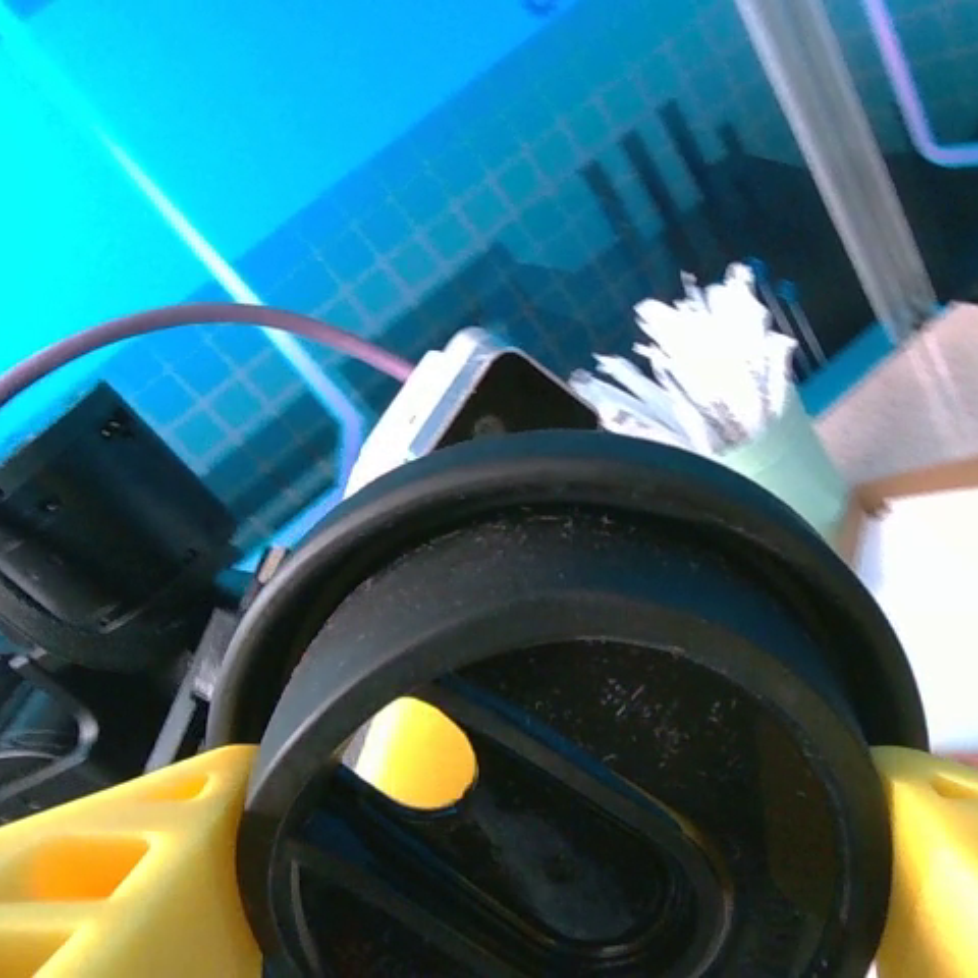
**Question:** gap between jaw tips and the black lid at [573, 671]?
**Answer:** 2.0 centimetres in a straight line.

